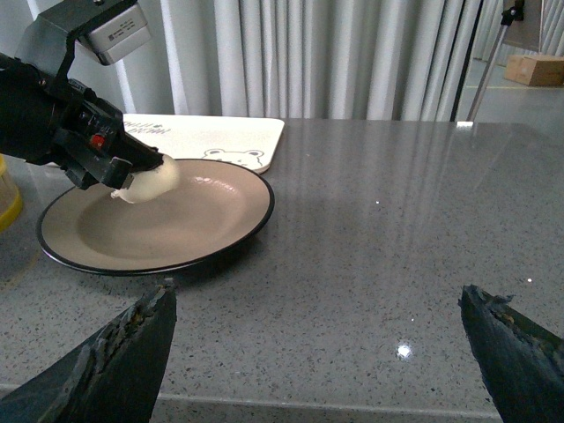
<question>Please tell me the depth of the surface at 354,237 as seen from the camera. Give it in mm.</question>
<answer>385 mm</answer>
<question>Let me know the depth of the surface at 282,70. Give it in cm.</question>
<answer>75.0 cm</answer>
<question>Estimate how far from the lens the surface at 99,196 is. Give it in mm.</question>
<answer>381 mm</answer>
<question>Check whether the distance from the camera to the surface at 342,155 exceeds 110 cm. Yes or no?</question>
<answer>no</answer>
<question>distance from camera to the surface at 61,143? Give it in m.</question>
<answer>0.257 m</answer>
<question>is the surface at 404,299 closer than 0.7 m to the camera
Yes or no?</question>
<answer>yes</answer>
